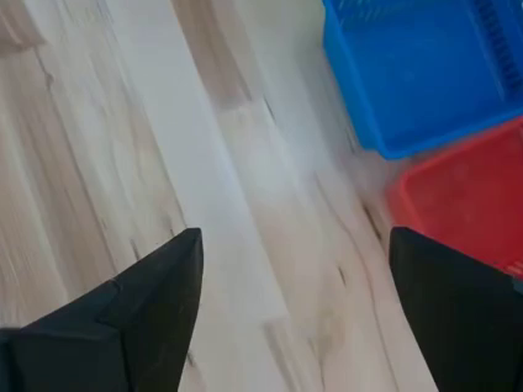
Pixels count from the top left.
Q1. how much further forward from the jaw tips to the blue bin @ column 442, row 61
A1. 22.2 cm along the approach axis.

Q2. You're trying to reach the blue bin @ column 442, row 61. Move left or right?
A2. Pretty sure it's right.

